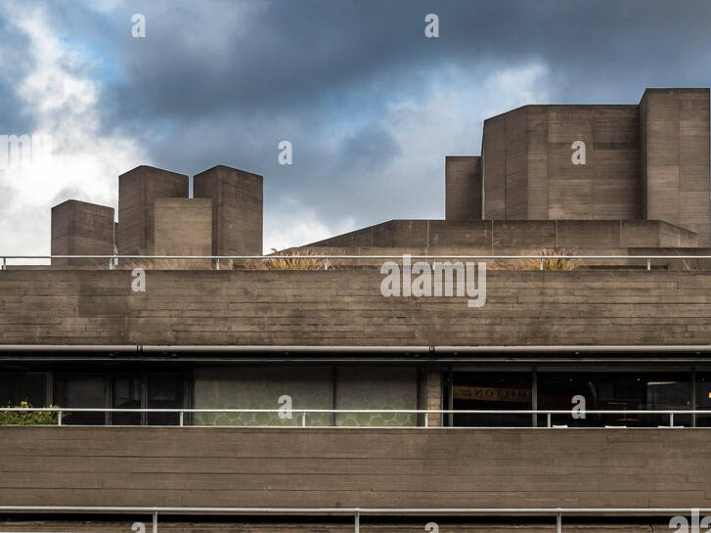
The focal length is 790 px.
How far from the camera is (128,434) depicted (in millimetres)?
14240

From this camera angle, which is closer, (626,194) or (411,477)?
(411,477)

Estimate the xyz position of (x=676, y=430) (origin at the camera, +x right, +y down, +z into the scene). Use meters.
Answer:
(5.62, 2.87, 13.22)

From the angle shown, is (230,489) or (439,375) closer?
(230,489)

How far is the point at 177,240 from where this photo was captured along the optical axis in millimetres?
29008

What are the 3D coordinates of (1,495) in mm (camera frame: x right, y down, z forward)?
(-6249, 4083, 14430)

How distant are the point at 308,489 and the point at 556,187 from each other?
74.7 feet

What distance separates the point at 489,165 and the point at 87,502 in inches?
996

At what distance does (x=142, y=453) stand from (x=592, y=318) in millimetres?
9254

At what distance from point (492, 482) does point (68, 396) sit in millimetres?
10218

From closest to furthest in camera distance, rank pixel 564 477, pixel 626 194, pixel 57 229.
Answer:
pixel 564 477, pixel 626 194, pixel 57 229

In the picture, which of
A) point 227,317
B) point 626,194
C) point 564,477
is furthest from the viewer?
point 626,194

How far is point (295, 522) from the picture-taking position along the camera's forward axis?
1393cm

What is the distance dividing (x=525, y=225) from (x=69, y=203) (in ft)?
73.2

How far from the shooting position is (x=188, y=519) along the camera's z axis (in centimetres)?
1419

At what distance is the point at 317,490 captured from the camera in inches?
545

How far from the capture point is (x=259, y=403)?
57.8 feet

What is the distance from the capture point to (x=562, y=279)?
16407 mm

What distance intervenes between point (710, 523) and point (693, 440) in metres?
1.43

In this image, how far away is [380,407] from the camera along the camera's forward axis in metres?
17.3

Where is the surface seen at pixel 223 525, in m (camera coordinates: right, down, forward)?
(-2.30, 4.55, 13.84)

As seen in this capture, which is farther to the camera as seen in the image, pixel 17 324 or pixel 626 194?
pixel 626 194

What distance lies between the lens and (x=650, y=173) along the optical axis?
103 feet
